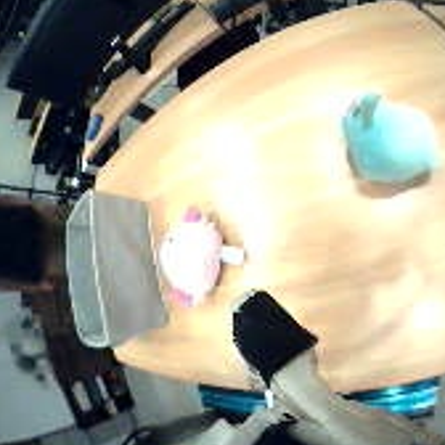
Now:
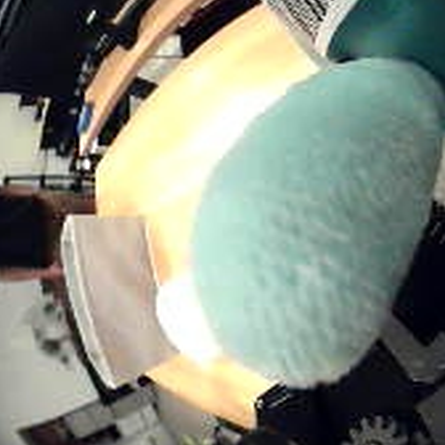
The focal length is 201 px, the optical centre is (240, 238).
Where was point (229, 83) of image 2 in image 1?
[221, 102]
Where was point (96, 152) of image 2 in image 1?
[86, 171]
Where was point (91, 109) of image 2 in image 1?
[99, 121]
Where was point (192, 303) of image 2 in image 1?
[192, 235]
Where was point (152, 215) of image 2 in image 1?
[154, 200]
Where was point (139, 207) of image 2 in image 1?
[142, 196]
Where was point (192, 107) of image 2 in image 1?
[193, 118]
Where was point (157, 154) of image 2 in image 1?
[162, 153]
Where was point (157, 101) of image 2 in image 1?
[164, 115]
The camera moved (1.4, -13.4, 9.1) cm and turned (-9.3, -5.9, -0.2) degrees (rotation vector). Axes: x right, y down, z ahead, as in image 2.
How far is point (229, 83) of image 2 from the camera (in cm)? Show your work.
Same point in image 1: (221, 102)
Lens distortion: too large to triangulate
Estimated depth ≈ 25.9 cm
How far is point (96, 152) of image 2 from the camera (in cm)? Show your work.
Same point in image 1: (86, 171)
Lens distortion: too large to triangulate
Estimated depth ≈ 175.6 cm
